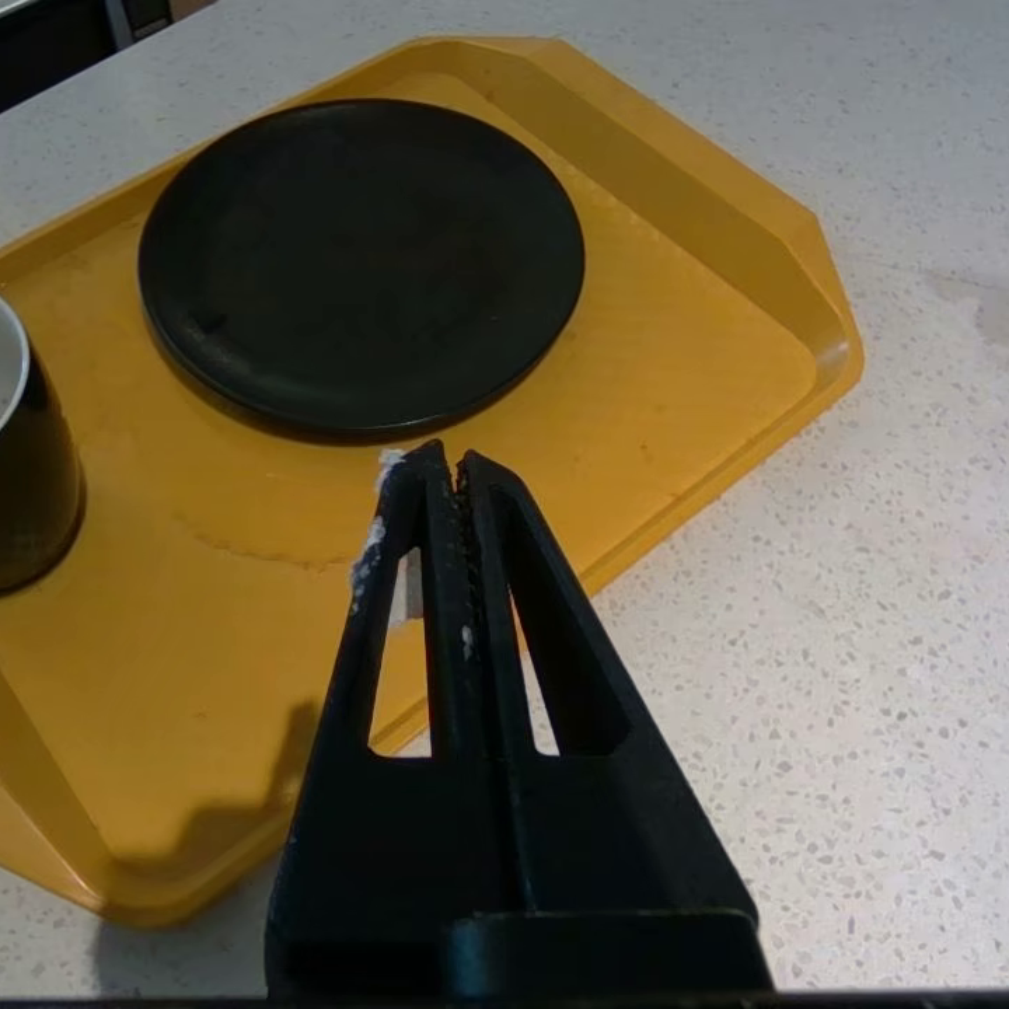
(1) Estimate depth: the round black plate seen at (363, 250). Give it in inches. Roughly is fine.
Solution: I'd estimate 17 in.
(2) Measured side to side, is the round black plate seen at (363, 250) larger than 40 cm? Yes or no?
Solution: no
